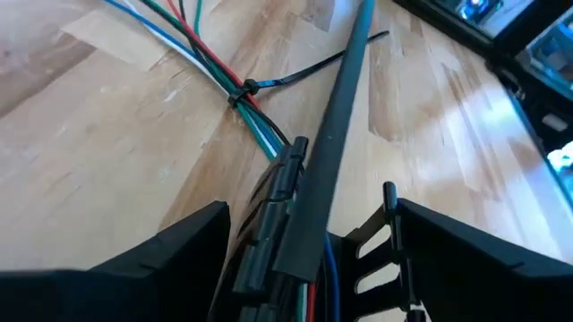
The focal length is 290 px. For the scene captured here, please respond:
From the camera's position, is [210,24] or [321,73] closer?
[210,24]

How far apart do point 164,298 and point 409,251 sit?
0.076m

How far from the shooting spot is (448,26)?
42.3 centimetres

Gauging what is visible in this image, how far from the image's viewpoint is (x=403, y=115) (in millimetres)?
234

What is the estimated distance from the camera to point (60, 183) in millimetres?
103

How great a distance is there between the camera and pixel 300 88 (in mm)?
195

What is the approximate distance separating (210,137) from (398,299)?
0.105m

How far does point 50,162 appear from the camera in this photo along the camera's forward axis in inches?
4.16

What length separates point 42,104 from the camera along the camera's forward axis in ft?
0.381

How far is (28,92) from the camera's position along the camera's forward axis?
0.382 feet

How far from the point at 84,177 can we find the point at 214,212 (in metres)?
0.057

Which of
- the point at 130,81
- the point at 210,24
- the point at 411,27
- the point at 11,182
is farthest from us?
the point at 411,27

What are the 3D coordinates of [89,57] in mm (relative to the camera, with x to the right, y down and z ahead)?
(-96, -51, 138)

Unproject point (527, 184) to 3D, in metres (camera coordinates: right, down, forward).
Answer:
(0.216, 0.019, 0.259)

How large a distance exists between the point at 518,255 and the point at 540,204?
24.8cm

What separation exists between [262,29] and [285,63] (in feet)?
0.118

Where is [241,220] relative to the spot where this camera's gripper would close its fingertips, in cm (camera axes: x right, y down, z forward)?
(-3.0, 0.5, 1.2)

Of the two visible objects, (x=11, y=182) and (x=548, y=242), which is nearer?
(x=11, y=182)

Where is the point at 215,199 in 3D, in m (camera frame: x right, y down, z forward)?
(-0.032, 0.016, 0.125)

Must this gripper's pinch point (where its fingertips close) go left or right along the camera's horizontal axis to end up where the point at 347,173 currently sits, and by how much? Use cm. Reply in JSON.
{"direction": "right", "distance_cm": 2.4}

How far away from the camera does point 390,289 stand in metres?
0.094

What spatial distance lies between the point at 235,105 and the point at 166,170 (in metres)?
0.056

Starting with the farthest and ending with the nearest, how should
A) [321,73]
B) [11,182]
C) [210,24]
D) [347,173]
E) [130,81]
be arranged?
[321,73] → [210,24] → [347,173] → [130,81] → [11,182]

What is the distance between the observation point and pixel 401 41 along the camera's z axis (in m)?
0.324

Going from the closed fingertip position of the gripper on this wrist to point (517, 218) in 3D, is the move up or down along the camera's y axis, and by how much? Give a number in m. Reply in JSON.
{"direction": "down", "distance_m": 0.023}

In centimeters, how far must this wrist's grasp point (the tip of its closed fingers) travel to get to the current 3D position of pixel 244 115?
7.3
